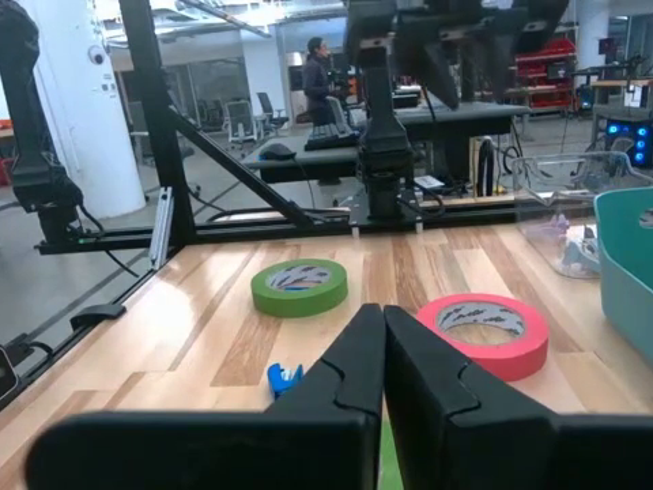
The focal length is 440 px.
### Moving forward 800mm along where it's aimed, does the hand stay short of the green tape roll at (299, 287)?
no

### In which lateral direction, left or right, does the green tape roll at (299, 287) sit relative to the gripper?
left

